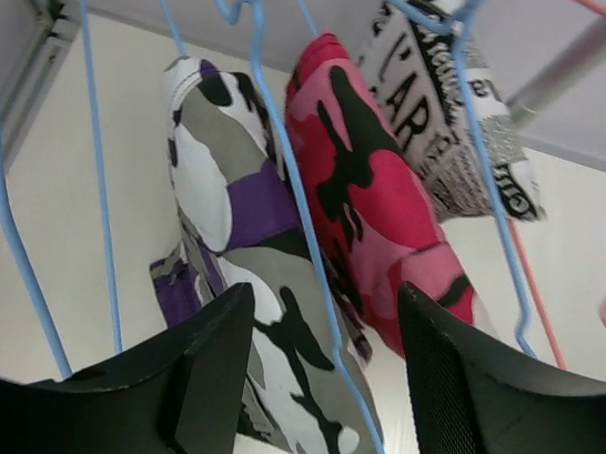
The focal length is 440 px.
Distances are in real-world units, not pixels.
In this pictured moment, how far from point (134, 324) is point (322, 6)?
410 mm

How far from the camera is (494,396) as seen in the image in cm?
6.3

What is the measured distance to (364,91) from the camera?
0.979 ft

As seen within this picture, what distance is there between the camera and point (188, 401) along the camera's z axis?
83 millimetres

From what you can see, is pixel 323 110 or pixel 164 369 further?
pixel 323 110

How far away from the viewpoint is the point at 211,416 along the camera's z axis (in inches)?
3.89

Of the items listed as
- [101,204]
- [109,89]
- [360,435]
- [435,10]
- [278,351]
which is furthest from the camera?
[109,89]

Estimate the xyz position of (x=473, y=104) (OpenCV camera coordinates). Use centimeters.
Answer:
(12.3, -8.8, 30.9)

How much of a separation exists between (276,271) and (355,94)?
132 millimetres

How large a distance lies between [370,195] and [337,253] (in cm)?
7.4

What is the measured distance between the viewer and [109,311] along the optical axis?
18.12 inches

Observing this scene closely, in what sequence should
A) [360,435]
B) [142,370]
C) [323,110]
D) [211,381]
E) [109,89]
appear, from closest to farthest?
[142,370] → [211,381] → [360,435] → [323,110] → [109,89]

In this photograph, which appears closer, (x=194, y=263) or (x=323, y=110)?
(x=323, y=110)

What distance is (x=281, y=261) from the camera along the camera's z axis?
0.26 metres

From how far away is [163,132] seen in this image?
1.755ft

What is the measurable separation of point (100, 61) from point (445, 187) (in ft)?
1.51

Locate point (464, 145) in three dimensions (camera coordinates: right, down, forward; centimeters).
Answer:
(11.6, -5.8, 30.8)

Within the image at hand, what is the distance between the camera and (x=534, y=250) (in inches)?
22.17

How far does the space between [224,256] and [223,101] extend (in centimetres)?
9.7

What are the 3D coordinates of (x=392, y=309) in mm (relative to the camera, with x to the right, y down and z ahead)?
(61, 56, 291)

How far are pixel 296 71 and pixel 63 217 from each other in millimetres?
321

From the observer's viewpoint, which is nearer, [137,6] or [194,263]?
[194,263]

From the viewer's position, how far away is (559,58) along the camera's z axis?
27.1 cm
